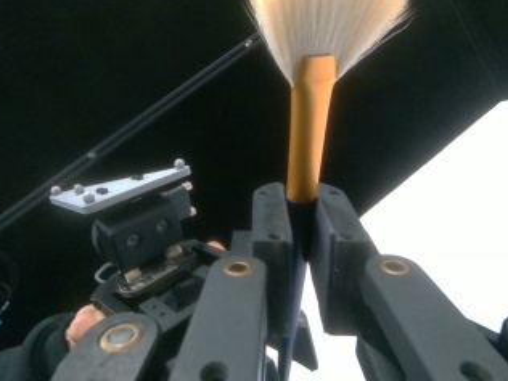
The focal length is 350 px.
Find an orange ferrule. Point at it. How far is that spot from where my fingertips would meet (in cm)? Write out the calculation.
Where the fingertips would meet: pixel (290, 215), depth ≈ 11.2 cm
Orange ferrule: pixel (306, 129), depth ≈ 8.5 cm
Ahead = object depth − fingertip depth = 8.5 − 11.2 = -2.7 cm
Right of the fingertips ≈ 0.2 cm
Down from the fingertips ≈ -2.3 cm
Total distance = √(ahead² + right² + down²) = √((-2.7)² + 0.2² + (-2.3)²) = 3.6 cm
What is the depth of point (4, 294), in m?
1.03
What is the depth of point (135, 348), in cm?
5.3
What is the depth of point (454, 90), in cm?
113.8
